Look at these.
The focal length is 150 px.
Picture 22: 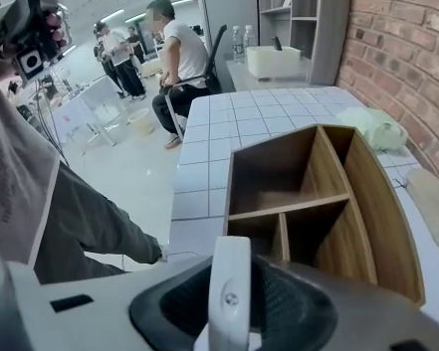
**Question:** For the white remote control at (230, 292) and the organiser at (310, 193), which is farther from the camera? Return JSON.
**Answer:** {"result": "organiser"}

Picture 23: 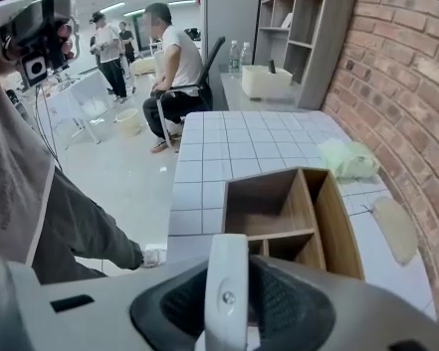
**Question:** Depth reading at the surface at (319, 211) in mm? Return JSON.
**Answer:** {"result_mm": 213}

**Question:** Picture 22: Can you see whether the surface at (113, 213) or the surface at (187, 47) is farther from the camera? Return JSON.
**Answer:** {"result": "surface at (187, 47)"}

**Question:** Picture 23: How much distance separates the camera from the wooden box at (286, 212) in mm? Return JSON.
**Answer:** {"result_mm": 242}

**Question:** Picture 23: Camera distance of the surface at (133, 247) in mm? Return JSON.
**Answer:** {"result_mm": 634}

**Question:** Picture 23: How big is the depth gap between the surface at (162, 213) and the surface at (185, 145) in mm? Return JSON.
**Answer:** {"result_mm": 640}

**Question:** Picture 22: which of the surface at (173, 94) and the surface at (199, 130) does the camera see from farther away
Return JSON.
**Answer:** {"result": "surface at (173, 94)"}

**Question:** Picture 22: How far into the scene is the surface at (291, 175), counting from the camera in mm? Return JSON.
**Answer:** {"result_mm": 206}

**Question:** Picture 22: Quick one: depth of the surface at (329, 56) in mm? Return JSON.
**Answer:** {"result_mm": 425}

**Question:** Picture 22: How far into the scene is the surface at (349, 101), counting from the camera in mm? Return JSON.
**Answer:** {"result_mm": 400}

